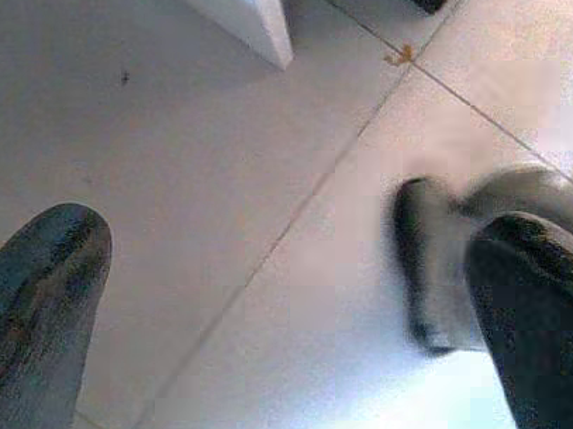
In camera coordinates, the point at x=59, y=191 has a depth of 62 centimetres.
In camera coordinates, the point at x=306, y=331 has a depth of 64 centimetres.
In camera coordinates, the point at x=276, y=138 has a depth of 61 centimetres.
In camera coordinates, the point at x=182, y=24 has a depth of 60 centimetres.
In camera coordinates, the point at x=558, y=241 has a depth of 9 centimetres.
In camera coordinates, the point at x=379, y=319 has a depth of 64 centimetres.
